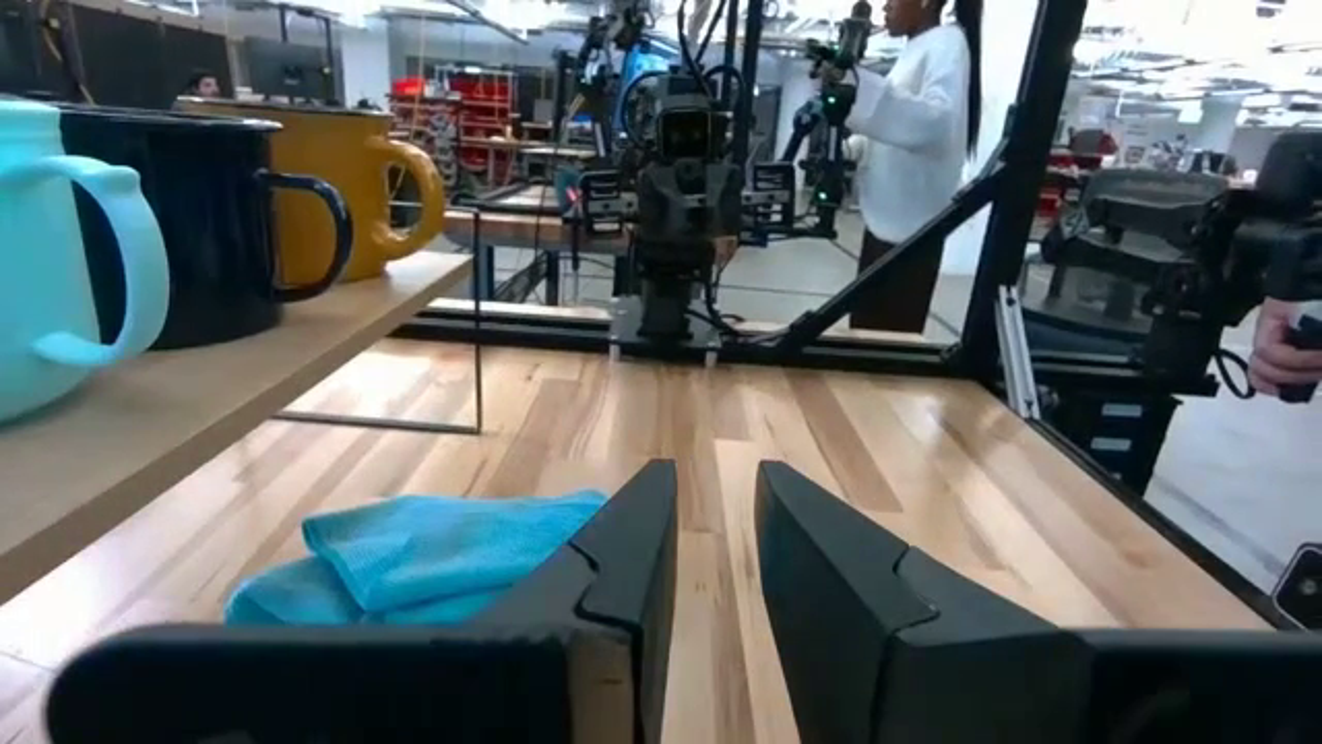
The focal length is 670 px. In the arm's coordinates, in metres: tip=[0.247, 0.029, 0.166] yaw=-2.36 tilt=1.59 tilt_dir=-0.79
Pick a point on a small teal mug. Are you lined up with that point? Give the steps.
Small teal mug: pixel (52, 352)
Going straight down, the gripper lands: below the image
Gap right in the image ~ -0.187 m
Gap up in the image ~ 0.086 m
Image right, in the arm's axes = (cos(yaw), sin(yaw)) = (cos(-2.36), sin(-2.36)) = (-0.710, -0.704)
Image up, in the arm's axes = (-sin(yaw), cos(yaw)) = (0.704, -0.710)
Move = gap right * image right + gap up * image up = -0.187 * (-0.710, -0.704) + 0.086 * (0.704, -0.710) = (0.193, 0.071) m
Goal = tip + move = (0.247, 0.029) + (0.193, 0.071) = (0.440, 0.100) m
Distance to move = sqrt(0.193**2 + 0.071**2) = 0.206 m
Lined up (within 0.02 m)? 0.206 >= 0.02, so no
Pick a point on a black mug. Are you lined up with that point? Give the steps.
Black mug: pixel (199, 156)
Going straight down, the gripper lands: below the image
Gap right in the image ~ -0.192 m
Gap up in the image ~ 0.171 m
Image right, in the arm's axes = (cos(yaw), sin(yaw)) = (cos(-2.36), sin(-2.36)) = (-0.710, -0.704)
Image up, in the arm's axes = (-sin(yaw), cos(yaw)) = (0.704, -0.710)
Move = gap right * image right + gap up * image up = -0.192 * (-0.710, -0.704) + 0.171 * (0.704, -0.710) = (0.257, 0.014) m
Goal = tip + move = (0.247, 0.029) + (0.257, 0.014) = (0.504, 0.043) m
Distance to move = sqrt(0.257**2 + 0.014**2) = 0.257 m
Lined up (within 0.02 m)? 0.257 >= 0.02, so no
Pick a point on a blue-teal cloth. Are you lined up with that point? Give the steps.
Blue-teal cloth: pixel (420, 556)
Going straight down, the gripper lands: below the image
Gap right in the image ~ -0.120 m
Gap up in the image ~ 0.180 m
Image right, in the arm's axes = (cos(yaw), sin(yaw)) = (cos(-2.36), sin(-2.36)) = (-0.710, -0.704)
Image up, in the arm's axes = (-sin(yaw), cos(yaw)) = (0.704, -0.710)
Move = gap right * image right + gap up * image up = -0.120 * (-0.710, -0.704) + 0.180 * (0.704, -0.710) = (0.212, -0.043) m
Goal = tip + move = (0.247, 0.029) + (0.212, -0.043) = (0.459, -0.014) m
Distance to move = sqrt(0.212**2 + (-0.043)**2) = 0.216 m
Lined up (within 0.02 m)? 0.216 >= 0.02, so no
